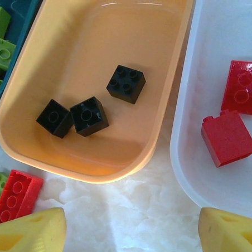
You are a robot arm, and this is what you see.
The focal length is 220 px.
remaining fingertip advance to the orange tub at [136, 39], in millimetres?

Looks like 228 millimetres.

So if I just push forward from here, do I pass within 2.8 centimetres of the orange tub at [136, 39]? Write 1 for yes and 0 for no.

0

